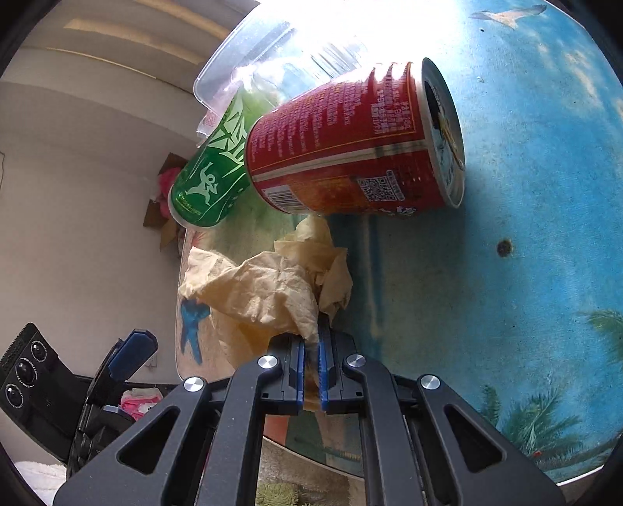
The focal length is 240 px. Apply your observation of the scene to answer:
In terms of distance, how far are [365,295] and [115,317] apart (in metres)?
1.614

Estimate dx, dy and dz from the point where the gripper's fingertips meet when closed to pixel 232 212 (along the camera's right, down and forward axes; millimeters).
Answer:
(-77, -81, 99)

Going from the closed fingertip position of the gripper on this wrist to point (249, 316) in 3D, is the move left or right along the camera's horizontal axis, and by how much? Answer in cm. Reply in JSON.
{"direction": "left", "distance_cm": 2.6}

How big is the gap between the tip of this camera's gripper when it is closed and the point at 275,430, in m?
0.084

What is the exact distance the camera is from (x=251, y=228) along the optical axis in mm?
194

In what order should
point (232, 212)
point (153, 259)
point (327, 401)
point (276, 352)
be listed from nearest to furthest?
point (327, 401) < point (276, 352) < point (232, 212) < point (153, 259)

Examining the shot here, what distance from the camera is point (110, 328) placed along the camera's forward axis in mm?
1055

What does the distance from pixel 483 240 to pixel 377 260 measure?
5.0 cm

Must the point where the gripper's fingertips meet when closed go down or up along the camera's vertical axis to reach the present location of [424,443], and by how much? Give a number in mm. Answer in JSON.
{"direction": "down", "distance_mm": 19}

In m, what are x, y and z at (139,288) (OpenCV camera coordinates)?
(-1.077, 0.200, 1.239)

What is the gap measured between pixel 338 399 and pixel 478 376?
0.177ft

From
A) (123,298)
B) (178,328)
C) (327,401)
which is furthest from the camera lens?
(123,298)

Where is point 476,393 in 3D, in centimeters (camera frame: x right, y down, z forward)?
(6.3, 5.1, 6.3)

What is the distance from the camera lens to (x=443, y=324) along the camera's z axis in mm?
80

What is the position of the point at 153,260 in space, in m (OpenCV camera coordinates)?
(-1.013, 0.022, 1.324)

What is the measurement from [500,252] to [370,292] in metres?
0.061

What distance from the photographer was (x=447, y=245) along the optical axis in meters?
0.086

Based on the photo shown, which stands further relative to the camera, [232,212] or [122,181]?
[122,181]

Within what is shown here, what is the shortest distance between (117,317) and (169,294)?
41.3cm

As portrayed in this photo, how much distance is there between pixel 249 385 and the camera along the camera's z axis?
2.63 inches

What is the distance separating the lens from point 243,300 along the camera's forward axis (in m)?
0.098

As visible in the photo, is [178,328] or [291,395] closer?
[291,395]

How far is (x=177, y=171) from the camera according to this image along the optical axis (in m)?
1.095

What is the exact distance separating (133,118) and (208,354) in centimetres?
115.4

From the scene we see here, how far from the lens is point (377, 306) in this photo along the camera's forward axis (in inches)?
4.06

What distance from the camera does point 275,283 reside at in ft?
0.330

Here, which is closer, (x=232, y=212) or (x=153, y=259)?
(x=232, y=212)
